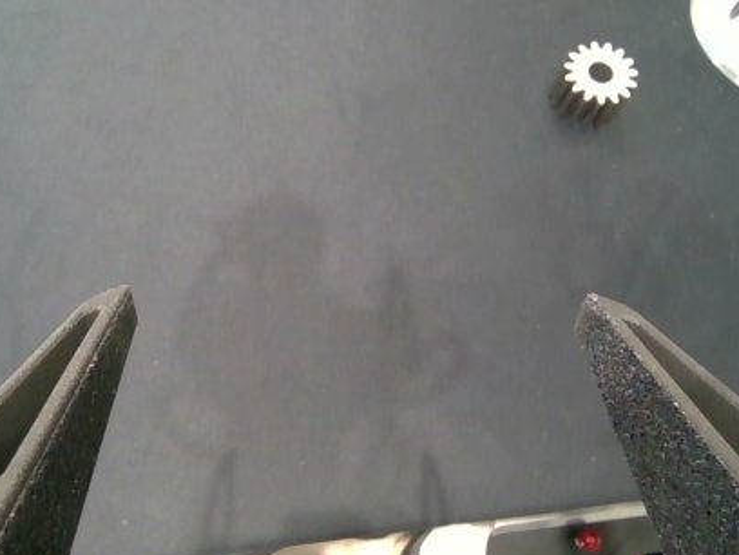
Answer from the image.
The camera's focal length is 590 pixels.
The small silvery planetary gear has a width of four centimetres.
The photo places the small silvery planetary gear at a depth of thirty-four centimetres.
